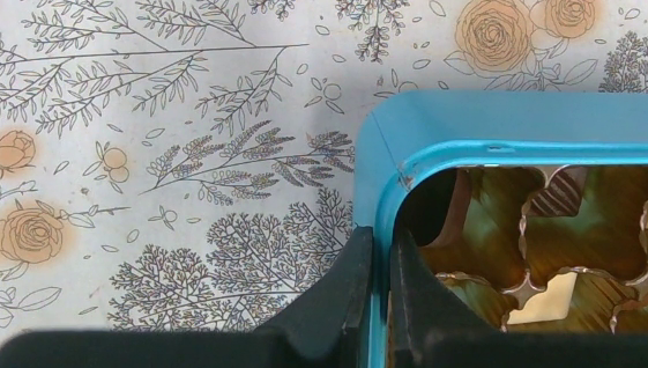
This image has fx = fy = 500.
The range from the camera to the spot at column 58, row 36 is 9.4 in.
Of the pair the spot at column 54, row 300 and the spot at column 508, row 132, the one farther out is the spot at column 54, row 300.
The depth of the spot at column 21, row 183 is 9.7 in.
